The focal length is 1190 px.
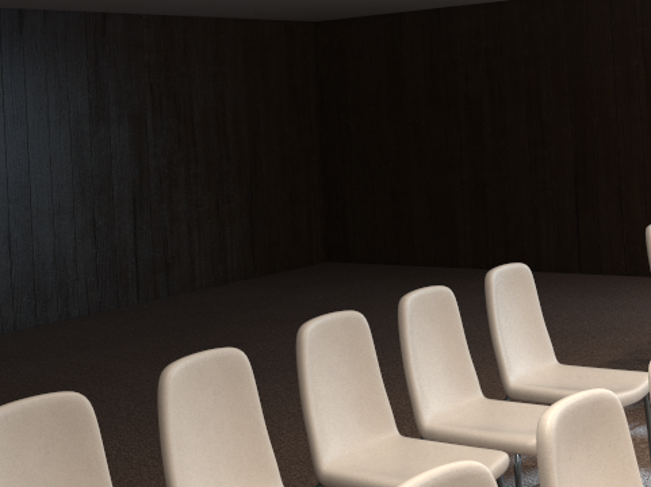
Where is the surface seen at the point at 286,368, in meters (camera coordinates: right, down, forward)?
(-0.24, 0.75, 7.35)

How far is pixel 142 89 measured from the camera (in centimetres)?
1010

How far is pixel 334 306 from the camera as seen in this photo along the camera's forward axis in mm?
9503

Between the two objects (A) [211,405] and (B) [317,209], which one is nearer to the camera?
(A) [211,405]

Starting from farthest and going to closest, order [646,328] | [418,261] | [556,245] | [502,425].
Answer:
[418,261]
[556,245]
[646,328]
[502,425]

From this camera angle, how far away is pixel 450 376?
4.37 m

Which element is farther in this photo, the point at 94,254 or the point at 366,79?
the point at 366,79

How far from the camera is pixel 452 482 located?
2.23 meters

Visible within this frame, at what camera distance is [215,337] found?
8.46m

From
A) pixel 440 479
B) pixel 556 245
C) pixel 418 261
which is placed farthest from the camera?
pixel 418 261

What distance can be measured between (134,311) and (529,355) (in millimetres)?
5429

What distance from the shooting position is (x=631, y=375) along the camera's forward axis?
469 centimetres

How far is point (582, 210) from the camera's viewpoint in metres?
10.4

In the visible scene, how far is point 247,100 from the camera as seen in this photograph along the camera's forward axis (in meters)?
11.2

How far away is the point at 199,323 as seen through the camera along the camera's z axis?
29.6 ft

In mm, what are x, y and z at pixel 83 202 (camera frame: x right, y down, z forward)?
(-1964, -338, 9632)

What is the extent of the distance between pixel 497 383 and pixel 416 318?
2571mm

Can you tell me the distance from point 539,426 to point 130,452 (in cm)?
349

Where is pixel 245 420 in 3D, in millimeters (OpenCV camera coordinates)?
(-228, 495, 3467)

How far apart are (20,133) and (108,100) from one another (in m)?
0.95

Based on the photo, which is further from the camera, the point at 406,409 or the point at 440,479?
the point at 406,409

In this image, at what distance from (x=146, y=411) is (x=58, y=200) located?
11.2 feet

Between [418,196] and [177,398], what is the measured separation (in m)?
8.35
